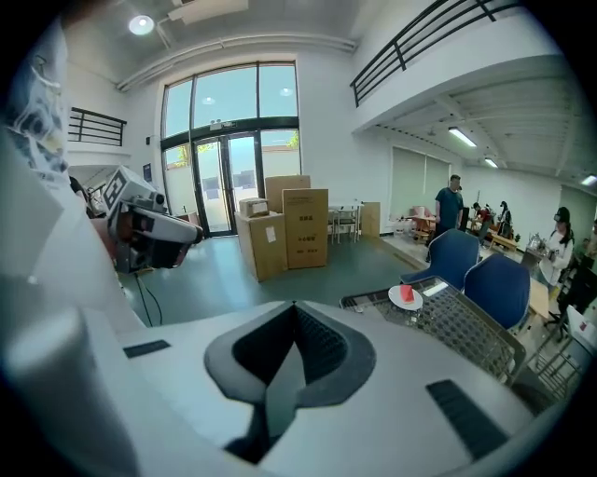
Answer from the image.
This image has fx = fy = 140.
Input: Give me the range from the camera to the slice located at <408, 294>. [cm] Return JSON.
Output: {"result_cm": 45.9}
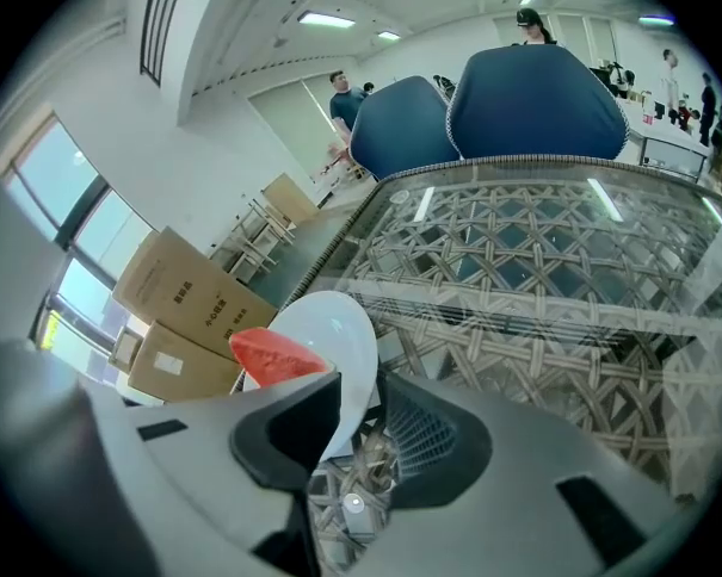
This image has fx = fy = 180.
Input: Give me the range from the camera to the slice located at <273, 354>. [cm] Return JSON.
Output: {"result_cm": 11.1}
